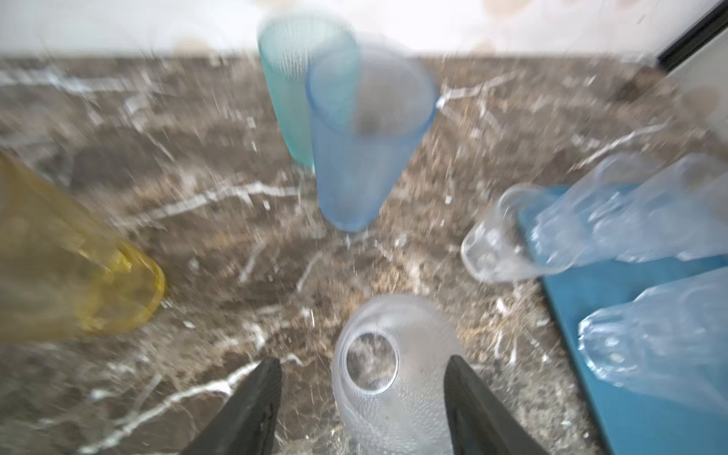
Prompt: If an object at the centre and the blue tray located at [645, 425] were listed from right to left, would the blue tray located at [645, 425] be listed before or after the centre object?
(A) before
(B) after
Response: A

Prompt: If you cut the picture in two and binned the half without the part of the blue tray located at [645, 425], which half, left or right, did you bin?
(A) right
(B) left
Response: B

